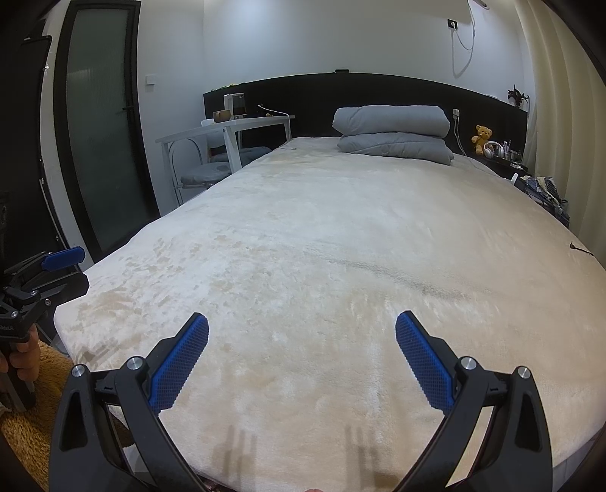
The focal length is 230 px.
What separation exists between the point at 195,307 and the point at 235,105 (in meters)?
1.754

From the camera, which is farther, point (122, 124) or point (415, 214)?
point (122, 124)

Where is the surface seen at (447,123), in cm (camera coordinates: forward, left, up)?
(93.9, -80.5, 69.7)

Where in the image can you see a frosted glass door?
(102, 133)

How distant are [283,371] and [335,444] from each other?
0.315 ft

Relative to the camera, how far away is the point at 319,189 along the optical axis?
661 millimetres

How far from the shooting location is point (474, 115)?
1250 millimetres

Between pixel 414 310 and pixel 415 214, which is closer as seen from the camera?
pixel 414 310

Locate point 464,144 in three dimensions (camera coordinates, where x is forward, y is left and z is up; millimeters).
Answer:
(1409, -1351, 885)

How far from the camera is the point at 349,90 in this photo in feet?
4.909

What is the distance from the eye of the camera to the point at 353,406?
0.182 m

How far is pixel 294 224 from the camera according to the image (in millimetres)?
472

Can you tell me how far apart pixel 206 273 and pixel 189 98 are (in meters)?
2.126

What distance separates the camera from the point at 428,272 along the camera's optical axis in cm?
31.9

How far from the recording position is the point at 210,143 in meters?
1.756

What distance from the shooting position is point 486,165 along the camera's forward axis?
124.3 centimetres

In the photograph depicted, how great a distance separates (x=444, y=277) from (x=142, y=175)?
189.5 centimetres
